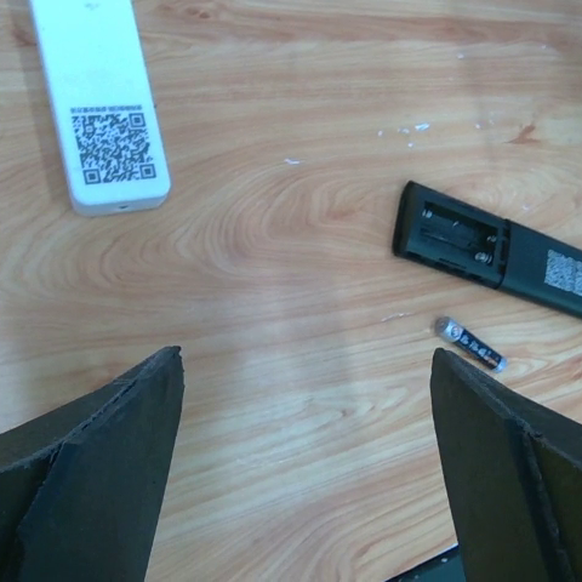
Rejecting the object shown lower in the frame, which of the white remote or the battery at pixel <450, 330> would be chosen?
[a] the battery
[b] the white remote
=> [b] the white remote
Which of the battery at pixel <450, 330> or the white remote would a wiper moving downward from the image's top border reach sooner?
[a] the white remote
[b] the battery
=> [a] the white remote
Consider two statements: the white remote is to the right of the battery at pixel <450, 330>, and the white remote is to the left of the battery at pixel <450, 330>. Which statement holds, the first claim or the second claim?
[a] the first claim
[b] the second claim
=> [b] the second claim
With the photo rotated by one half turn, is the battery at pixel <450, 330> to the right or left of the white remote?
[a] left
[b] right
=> [a] left
